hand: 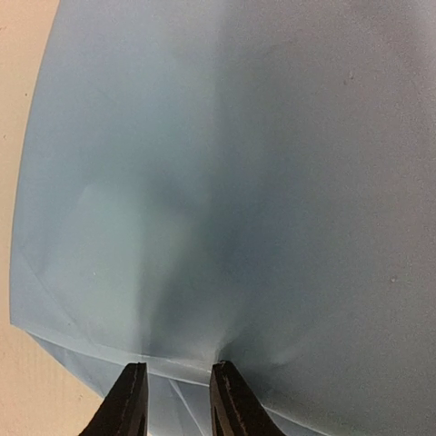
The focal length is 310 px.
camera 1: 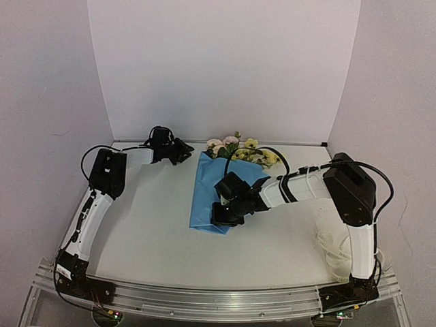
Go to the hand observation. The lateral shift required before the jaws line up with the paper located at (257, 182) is 2 cm right.
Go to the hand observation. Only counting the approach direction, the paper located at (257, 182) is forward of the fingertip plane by 2 cm.
